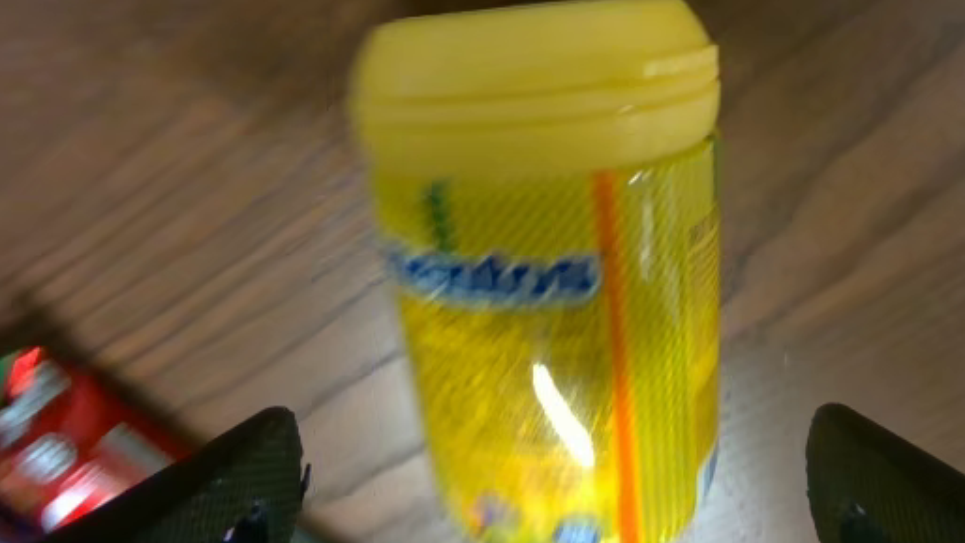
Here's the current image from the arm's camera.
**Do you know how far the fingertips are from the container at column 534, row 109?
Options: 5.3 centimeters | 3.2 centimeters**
5.3 centimeters

